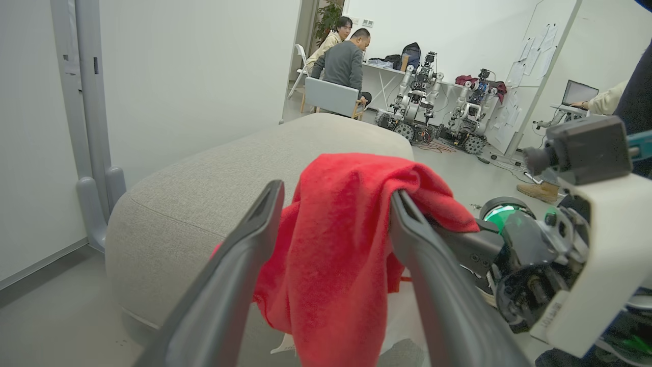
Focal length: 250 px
Does the spot at pixel (339, 119) or the spot at pixel (404, 40) sit farther from the camera?
The spot at pixel (404, 40).
Can you tell me whether the spot at pixel (422, 108) or the spot at pixel (313, 336) is closer to the camera?
The spot at pixel (313, 336).
Which object lies further away from the lens, the spot at pixel (460, 42) or the spot at pixel (520, 122)?
The spot at pixel (460, 42).
Tell me the distance from the viewpoint to the spot at pixel (135, 286). Measure in m. Round it.
Approximately 0.4 m.
Tell me the distance between the spot at pixel (520, 122) and the spot at pixel (460, 42). Measure in m. Round it.
Approximately 1.4 m.
